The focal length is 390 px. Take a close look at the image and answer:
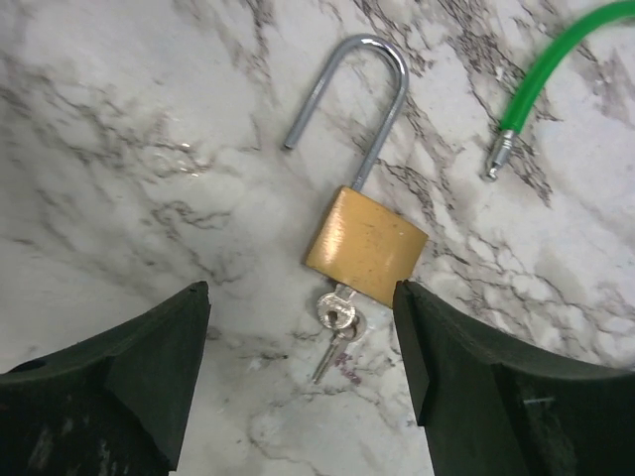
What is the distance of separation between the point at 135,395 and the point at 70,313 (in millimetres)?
110

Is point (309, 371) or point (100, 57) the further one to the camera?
point (309, 371)

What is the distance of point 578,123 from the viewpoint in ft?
0.857

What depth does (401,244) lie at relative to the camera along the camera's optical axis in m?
0.203

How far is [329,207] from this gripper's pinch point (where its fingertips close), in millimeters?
60

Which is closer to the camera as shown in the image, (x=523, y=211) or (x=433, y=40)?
(x=433, y=40)

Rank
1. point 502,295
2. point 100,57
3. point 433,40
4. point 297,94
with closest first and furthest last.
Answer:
point 100,57
point 297,94
point 433,40
point 502,295

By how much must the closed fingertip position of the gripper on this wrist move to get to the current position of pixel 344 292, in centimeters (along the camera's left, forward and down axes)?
(-1.9, 6.0, 0.8)

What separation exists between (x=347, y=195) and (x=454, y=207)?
7.7 centimetres

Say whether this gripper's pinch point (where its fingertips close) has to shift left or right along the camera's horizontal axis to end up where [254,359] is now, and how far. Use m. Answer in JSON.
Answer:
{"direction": "left", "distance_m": 0.028}

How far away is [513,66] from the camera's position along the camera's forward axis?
0.242 m

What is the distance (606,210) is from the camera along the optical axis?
273 millimetres

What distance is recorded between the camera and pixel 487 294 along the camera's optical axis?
0.243 m

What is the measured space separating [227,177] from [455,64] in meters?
0.150

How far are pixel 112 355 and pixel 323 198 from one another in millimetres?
140

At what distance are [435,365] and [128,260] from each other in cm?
14.2

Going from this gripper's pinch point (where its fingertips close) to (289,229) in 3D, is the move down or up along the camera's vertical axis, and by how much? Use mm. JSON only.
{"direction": "up", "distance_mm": 25}

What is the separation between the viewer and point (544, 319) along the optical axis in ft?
0.848

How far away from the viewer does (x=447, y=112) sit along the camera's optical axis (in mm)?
228

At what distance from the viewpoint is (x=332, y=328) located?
211mm

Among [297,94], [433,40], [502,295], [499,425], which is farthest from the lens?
[502,295]

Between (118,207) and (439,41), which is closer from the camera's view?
(118,207)

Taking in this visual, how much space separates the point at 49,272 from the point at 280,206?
10.7 cm

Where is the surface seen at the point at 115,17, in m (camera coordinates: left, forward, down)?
(0.091, 0.171, -0.100)

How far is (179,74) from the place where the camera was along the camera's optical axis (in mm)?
181

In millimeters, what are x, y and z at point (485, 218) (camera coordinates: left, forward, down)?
(-102, 240, -14)

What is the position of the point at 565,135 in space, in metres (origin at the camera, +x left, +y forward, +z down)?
(-0.164, 0.258, -0.071)
